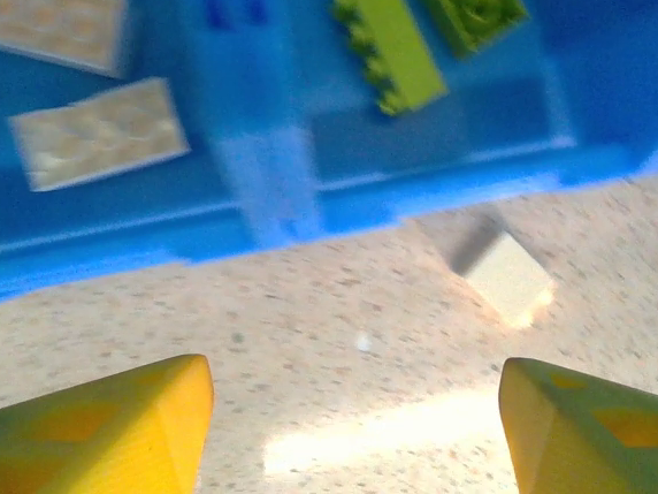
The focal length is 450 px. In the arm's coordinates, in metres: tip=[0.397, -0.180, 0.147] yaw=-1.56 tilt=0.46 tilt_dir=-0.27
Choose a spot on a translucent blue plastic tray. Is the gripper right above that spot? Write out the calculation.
Translucent blue plastic tray: pixel (597, 91)
Spot straight below the gripper: (321, 276)
Offset right in the picture ~ 0.118 m
Offset up in the picture ~ 0.085 m
Picture right, in the arm's axes = (cos(yaw), sin(yaw)) = (cos(-1.56), sin(-1.56)) = (0.011, -1.000)
Picture up, in the arm's axes = (-sin(yaw), cos(yaw)) = (1.000, 0.011)
Move = offset right * picture right + offset up * picture up = 0.118 * (0.011, -1.000) + 0.085 * (1.000, 0.011) = (0.086, -0.117) m
New position = tip + move = (0.397, -0.180) + (0.086, -0.117) = (0.483, -0.297) m
Distance to move = sqrt(0.086**2 + (-0.117)**2) = 0.145 m
Lined up (within 0.02 m)? 0.145 >= 0.02, so no
